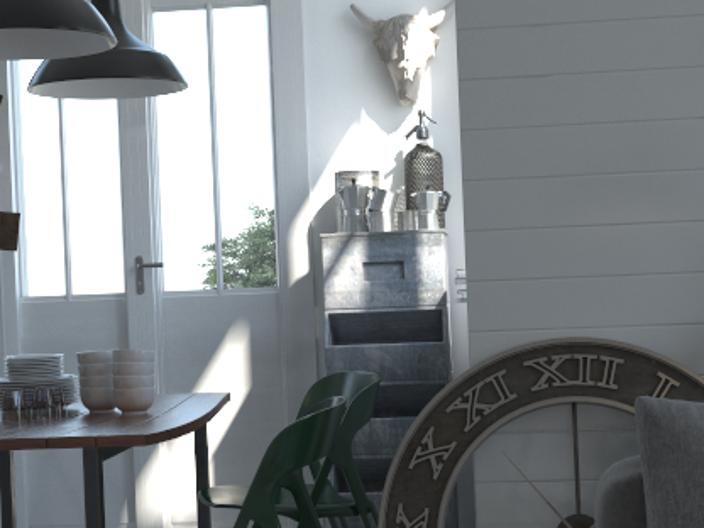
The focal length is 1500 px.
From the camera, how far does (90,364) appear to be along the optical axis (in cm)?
493

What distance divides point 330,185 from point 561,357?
266 cm

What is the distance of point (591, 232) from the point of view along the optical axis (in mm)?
4393

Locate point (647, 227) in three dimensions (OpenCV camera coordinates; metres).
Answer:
(0.85, -0.11, 4.38)

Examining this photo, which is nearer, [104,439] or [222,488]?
[104,439]

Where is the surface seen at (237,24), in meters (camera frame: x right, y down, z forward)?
(-0.53, -1.11, 6.94)

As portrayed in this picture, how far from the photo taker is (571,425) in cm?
440

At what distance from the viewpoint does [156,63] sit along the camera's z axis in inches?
230

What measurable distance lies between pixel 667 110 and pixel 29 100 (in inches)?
142

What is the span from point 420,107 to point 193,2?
45.8 inches

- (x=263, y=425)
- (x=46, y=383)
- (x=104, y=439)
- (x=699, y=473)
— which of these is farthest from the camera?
(x=263, y=425)

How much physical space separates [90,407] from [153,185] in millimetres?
2147

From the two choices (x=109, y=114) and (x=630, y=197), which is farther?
(x=109, y=114)

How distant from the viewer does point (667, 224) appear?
438cm

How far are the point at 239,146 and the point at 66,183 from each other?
84 cm

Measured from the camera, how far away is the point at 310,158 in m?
6.84

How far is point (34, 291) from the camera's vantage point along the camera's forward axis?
702 cm

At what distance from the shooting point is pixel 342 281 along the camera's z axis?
6.17 meters

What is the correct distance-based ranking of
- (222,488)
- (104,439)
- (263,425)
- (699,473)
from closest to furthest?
(699,473)
(104,439)
(222,488)
(263,425)

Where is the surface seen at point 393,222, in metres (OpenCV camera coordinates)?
(0.17, -0.18, 6.40)

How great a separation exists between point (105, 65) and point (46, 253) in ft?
5.06

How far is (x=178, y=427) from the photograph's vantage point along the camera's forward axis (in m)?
4.38

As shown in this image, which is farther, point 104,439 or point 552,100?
point 552,100
